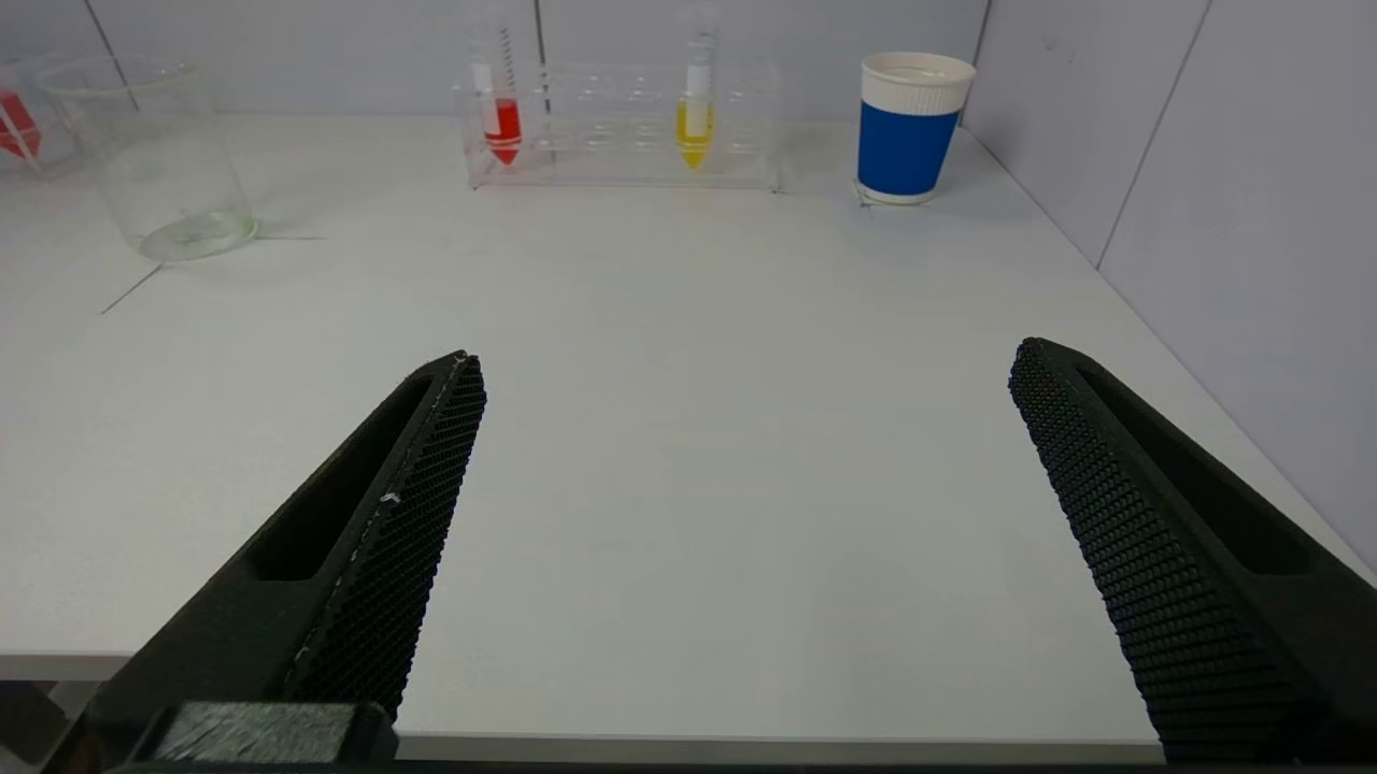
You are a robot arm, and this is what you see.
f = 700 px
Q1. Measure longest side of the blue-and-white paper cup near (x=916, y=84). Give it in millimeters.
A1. 108 mm

